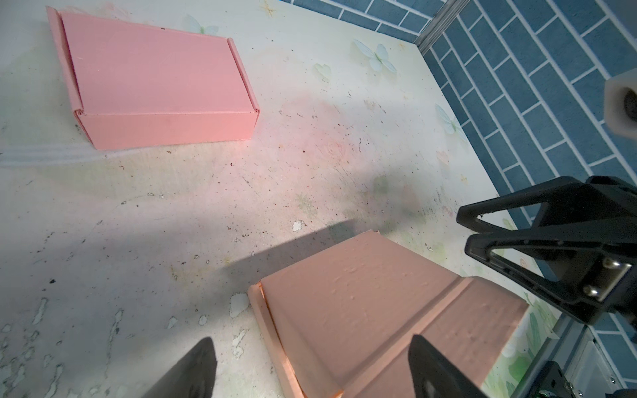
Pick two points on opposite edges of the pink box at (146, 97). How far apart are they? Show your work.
True size ≈ 11.8 cm
Opposite edges: (138, 146), (158, 27)
Apparent size = √((158 − 138)² + (146 − 27)²) = 121 px
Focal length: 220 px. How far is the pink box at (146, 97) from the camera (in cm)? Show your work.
Depth = focal length × true size ÷ apparent size = 220 × 11.8 ÷ 121 = 21.5 cm
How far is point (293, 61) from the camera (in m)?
0.38
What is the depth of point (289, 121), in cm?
32.4
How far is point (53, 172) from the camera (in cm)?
18.8
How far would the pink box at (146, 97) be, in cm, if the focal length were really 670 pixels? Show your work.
Depth = focal length × true size ÷ apparent size = 670 × 11.8 ÷ 121 = 65.3 cm
